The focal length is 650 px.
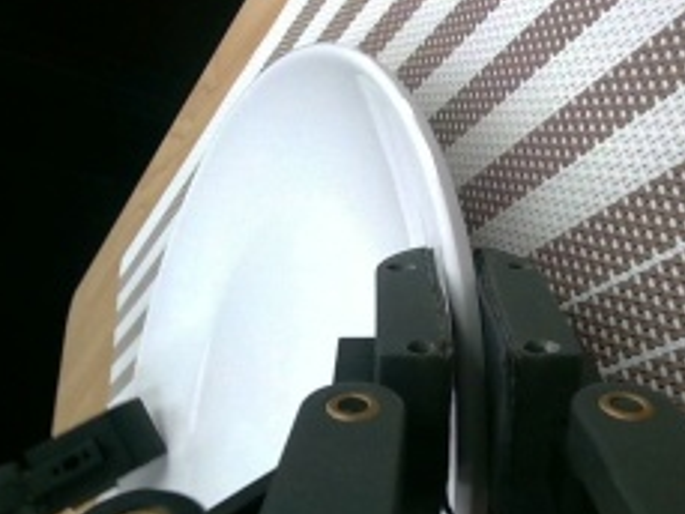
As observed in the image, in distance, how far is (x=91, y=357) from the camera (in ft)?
1.461

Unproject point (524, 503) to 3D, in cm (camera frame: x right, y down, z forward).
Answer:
(2.1, 2.8, 7.3)

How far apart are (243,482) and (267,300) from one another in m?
0.052

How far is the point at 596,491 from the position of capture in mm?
58

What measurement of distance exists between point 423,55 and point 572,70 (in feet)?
0.171

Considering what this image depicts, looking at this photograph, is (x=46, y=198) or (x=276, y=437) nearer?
(x=276, y=437)

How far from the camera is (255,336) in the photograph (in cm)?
20.2

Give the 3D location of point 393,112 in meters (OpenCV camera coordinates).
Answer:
(0.009, -0.025, 0.112)

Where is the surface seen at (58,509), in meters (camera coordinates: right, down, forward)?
(-0.091, 0.082, 0.216)

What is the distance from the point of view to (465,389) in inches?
3.14

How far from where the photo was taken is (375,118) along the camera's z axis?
0.460 ft

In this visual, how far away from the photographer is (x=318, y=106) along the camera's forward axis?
0.551 ft

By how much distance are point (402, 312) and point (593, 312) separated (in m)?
0.039

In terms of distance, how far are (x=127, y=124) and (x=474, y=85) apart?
1.225 meters

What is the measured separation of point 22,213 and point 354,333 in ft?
3.931

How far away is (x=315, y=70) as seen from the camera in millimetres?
161

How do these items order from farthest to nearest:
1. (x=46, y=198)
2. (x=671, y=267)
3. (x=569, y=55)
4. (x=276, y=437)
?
(x=46, y=198) > (x=276, y=437) > (x=569, y=55) > (x=671, y=267)

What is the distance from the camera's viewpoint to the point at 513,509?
7.3 centimetres

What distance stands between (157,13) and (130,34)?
0.060m

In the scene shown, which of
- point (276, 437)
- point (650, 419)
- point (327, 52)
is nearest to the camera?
point (650, 419)

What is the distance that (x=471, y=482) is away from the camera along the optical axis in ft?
0.251

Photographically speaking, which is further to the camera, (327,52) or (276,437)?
(276,437)

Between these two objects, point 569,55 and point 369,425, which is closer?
point 369,425
